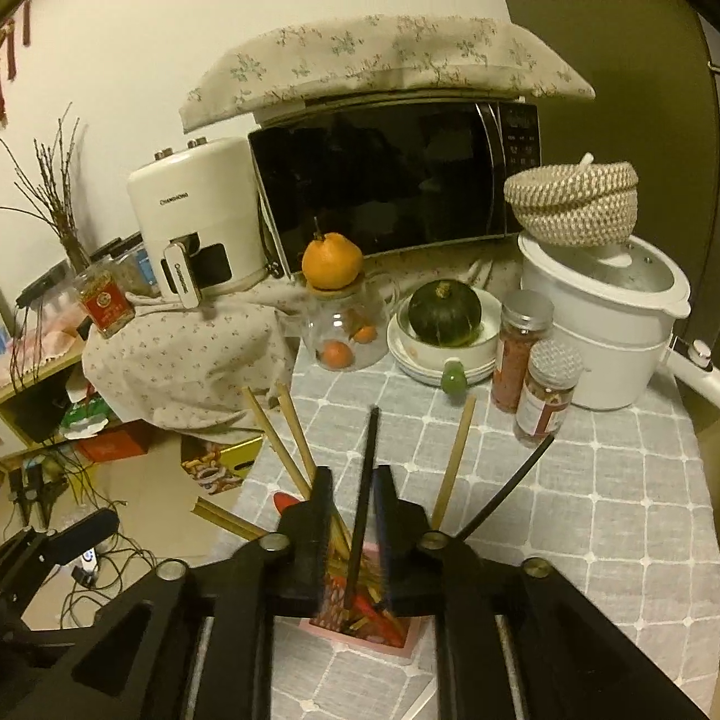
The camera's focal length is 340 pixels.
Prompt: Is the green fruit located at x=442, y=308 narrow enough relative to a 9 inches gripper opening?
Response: yes

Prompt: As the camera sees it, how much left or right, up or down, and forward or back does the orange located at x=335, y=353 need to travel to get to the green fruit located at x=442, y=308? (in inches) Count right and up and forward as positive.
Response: [5.4, 1.9, -3.4]

